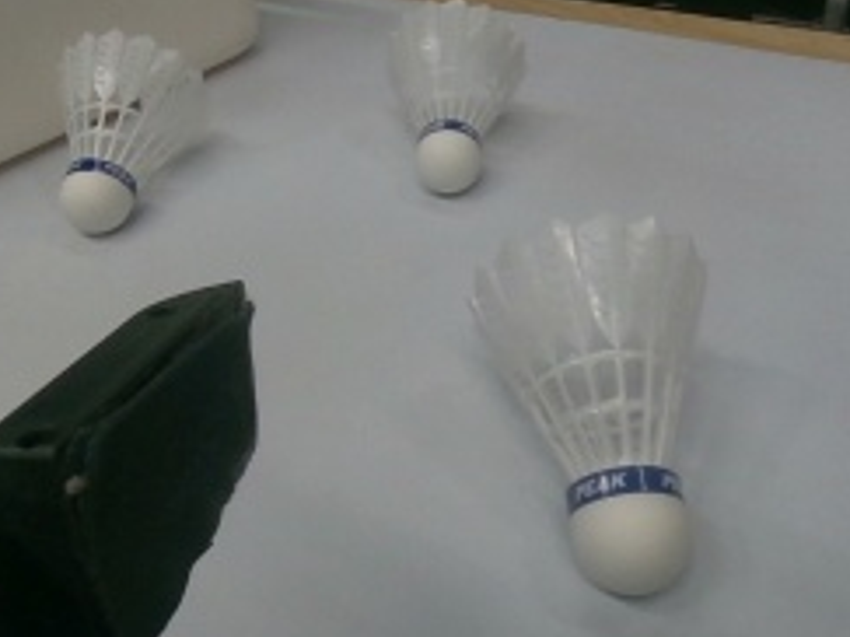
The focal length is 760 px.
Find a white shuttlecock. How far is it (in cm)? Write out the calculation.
Pixel: (585, 306)
Endpoints: (573, 544), (593, 223)
Apparent size = sqrt((593 - 573)^2 + (544 - 223)^2) = 322 px
Physical size: about 7.6 cm
Depth = focal length * physical size / apparent size = 760 * 7.6 / 322 = 17.9 cm
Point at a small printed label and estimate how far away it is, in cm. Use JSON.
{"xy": [641, 477], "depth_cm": 16.4}
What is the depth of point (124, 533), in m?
0.07
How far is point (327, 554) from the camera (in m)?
0.18
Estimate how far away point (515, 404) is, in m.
0.22
